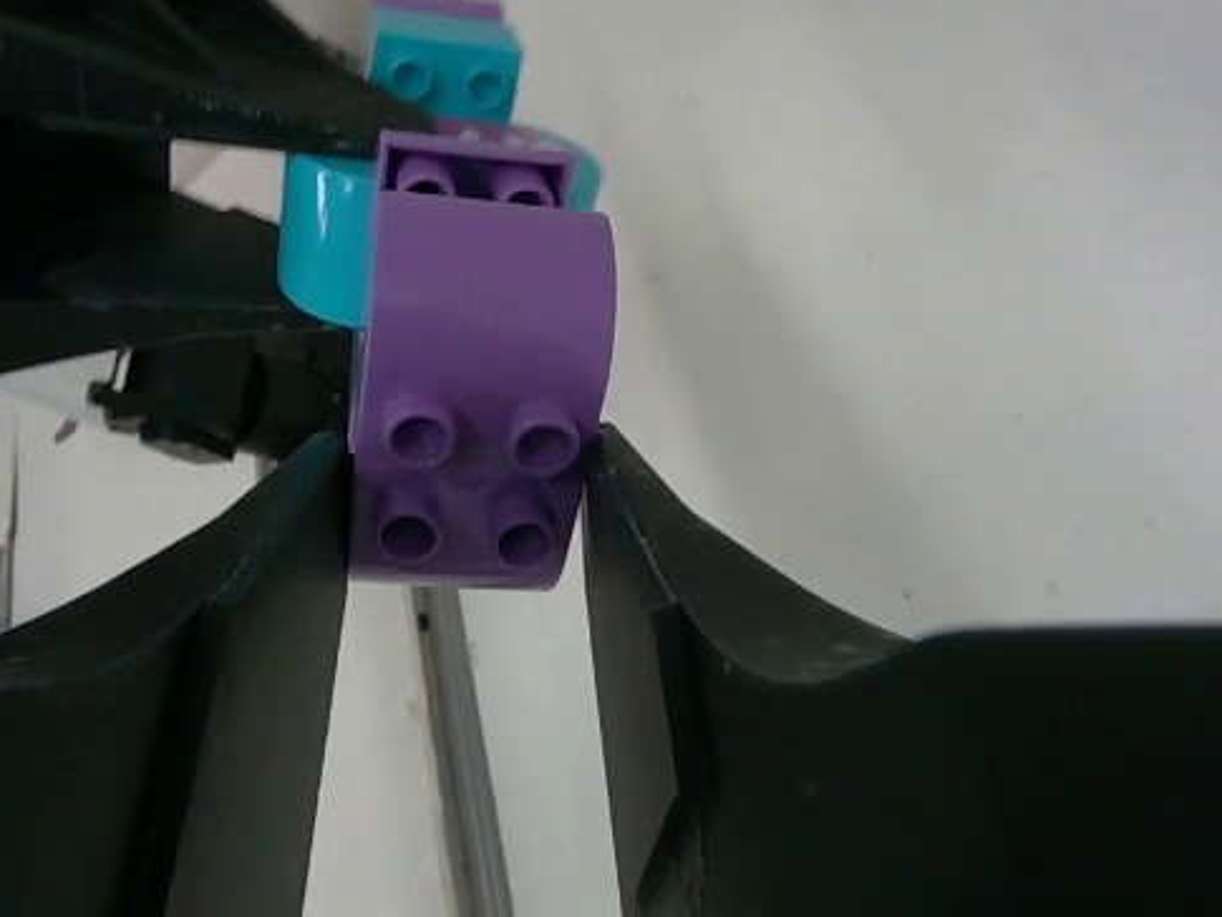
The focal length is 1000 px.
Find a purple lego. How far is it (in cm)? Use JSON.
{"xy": [485, 369], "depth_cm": 12.9}
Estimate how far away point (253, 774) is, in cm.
8.5
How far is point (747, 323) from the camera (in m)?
0.44
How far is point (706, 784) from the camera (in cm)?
5.7
